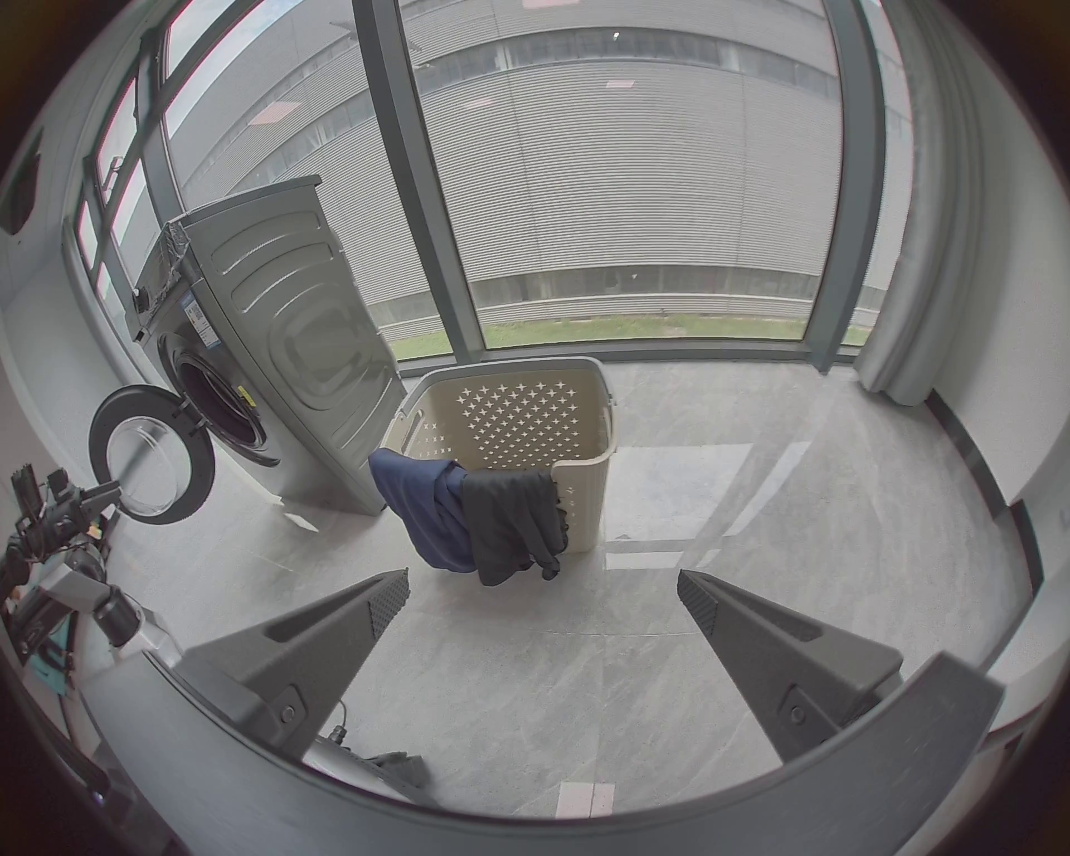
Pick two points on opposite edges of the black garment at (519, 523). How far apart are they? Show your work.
Real span: about 15.0 cm
Endpoints: (469, 529), (564, 518)
Span in pixels = sqrt((564 - 469)^2 + (529 - 518)^2) = 96 px
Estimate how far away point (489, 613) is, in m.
0.55
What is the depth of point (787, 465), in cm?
66.1
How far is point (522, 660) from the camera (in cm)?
47.5
